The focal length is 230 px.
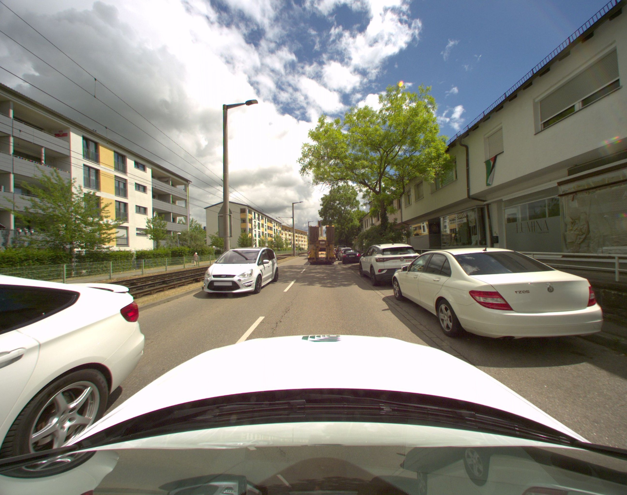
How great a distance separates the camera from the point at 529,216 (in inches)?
404

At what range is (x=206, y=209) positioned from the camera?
65701 millimetres

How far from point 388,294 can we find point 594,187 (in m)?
6.82

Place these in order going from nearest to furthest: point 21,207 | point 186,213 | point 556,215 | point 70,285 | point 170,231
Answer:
1. point 70,285
2. point 556,215
3. point 21,207
4. point 170,231
5. point 186,213

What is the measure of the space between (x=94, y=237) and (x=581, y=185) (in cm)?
2640

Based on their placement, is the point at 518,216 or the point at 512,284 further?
the point at 518,216

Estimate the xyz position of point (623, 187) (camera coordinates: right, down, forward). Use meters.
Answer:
(8.21, -1.56, 6.30)

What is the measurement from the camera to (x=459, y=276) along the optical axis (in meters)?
3.74

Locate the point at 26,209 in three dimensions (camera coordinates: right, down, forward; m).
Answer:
(-20.72, -2.60, 16.68)

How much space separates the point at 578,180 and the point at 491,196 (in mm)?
4316

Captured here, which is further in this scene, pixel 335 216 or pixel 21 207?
pixel 335 216

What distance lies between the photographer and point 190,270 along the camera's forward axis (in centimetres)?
2017

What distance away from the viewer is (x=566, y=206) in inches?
309

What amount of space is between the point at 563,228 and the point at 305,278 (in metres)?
10.1

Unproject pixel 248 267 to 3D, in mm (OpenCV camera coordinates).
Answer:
(-2328, 706, 7911)

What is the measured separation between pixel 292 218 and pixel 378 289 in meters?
34.8

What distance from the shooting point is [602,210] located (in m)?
6.82

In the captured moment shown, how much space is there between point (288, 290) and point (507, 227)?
9954 mm

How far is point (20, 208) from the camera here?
17.6 metres

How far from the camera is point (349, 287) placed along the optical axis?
29.0ft

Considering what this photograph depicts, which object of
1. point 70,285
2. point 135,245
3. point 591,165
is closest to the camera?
point 70,285

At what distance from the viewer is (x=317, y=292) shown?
26.6ft

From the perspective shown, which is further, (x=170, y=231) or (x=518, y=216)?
(x=170, y=231)
